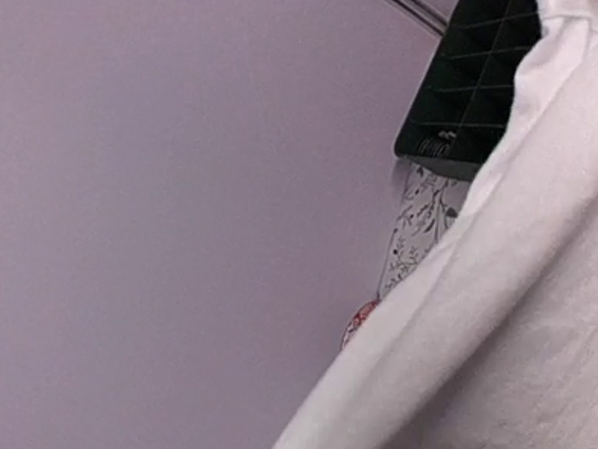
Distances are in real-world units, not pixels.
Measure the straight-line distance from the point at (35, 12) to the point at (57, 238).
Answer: 0.320 metres
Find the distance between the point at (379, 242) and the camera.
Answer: 0.814 metres
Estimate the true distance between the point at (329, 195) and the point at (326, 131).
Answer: 0.102 metres
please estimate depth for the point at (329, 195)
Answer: 0.785 metres
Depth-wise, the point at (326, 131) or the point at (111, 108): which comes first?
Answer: the point at (111, 108)
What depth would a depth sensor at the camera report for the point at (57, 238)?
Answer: 0.593 metres
